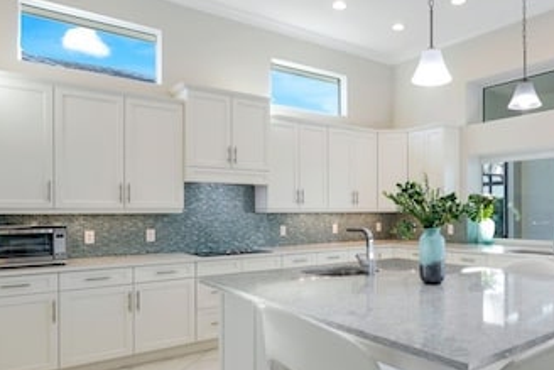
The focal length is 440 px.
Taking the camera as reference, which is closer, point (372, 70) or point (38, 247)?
point (38, 247)

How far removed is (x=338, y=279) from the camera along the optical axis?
232 cm

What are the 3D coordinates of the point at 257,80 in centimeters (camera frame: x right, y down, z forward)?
(-16, -115, 520)

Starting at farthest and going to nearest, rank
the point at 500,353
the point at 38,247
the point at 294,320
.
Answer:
the point at 38,247 > the point at 294,320 > the point at 500,353

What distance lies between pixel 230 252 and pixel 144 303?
1023mm

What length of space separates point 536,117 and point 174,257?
390 centimetres

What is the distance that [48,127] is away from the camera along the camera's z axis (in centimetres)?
390

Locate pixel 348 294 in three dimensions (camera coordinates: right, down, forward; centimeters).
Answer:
(33, 49, 191)

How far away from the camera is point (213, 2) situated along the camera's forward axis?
4.86 meters

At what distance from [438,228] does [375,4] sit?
321 cm

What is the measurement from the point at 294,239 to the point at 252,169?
3.72ft

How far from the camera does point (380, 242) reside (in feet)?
18.4

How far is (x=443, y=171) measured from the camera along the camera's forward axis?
500cm

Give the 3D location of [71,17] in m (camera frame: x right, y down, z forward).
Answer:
(-1.74, -1.45, 4.49)

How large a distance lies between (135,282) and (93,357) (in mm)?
629

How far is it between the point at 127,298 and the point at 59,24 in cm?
248

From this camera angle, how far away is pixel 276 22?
5242 mm

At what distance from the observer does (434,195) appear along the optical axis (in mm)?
2063

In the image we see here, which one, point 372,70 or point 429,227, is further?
point 372,70

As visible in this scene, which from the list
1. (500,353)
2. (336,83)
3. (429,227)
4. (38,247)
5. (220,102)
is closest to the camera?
(500,353)

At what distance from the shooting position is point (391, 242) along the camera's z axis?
5.56 metres

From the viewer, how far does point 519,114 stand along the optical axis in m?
4.67

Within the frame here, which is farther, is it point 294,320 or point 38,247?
point 38,247
